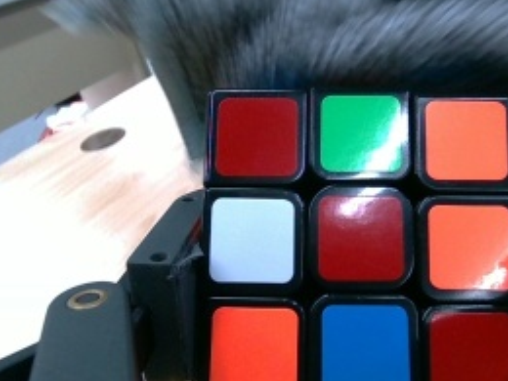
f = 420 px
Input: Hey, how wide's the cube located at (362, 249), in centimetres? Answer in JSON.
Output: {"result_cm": 2.0}
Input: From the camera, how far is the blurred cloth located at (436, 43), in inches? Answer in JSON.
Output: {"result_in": 3.7}
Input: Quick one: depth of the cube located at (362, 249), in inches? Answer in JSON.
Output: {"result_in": 3.2}
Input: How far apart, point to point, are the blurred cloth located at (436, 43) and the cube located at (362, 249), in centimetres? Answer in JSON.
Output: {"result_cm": 4.9}
